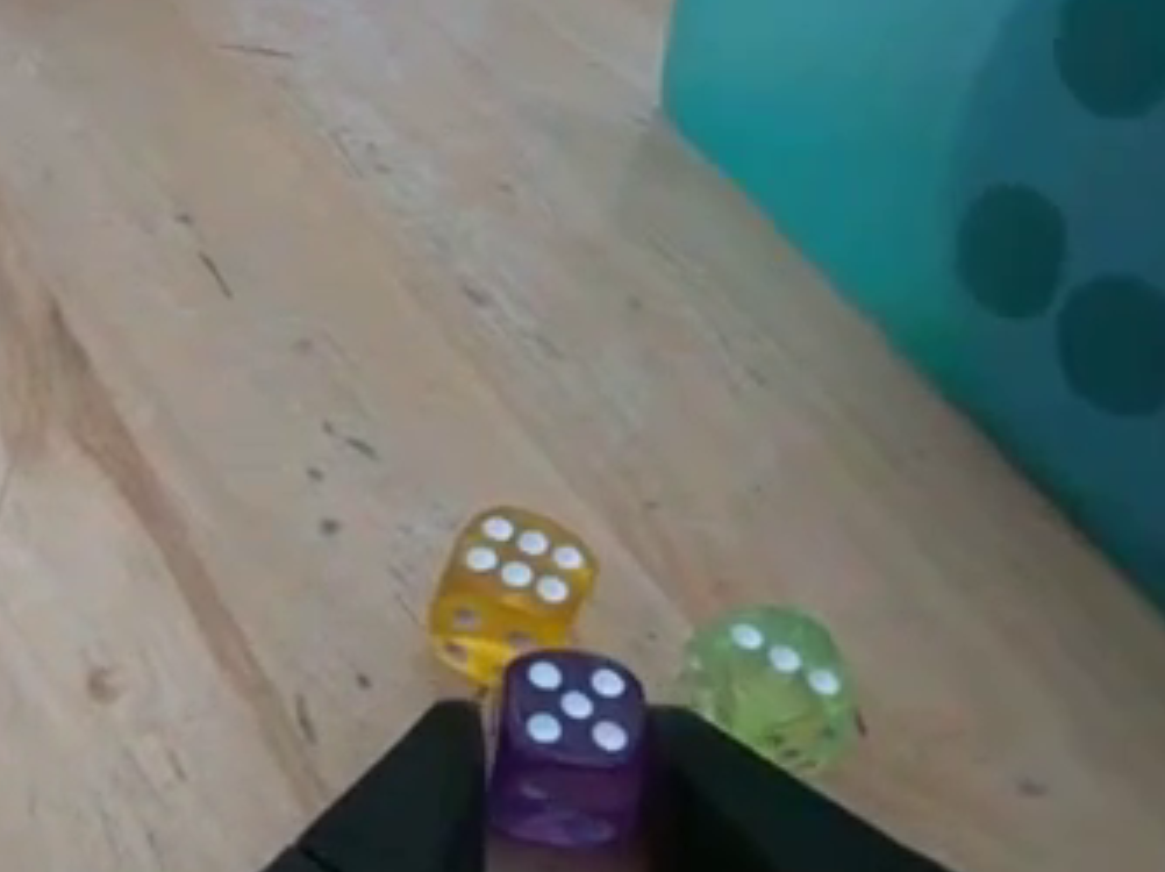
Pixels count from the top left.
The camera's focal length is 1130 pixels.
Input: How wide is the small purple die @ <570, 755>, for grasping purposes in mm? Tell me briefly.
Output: About 12 millimetres.
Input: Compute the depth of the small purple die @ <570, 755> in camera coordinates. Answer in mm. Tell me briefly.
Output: Somewhere near 93 millimetres.
